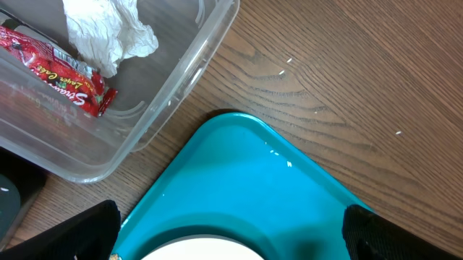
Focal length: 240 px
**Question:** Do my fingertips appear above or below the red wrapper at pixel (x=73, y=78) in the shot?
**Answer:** below

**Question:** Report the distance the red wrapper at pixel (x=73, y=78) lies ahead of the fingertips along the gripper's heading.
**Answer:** about 0.122 metres

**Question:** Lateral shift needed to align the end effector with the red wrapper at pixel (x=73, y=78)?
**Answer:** 0.131 metres left

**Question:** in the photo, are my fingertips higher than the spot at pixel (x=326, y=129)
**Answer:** no

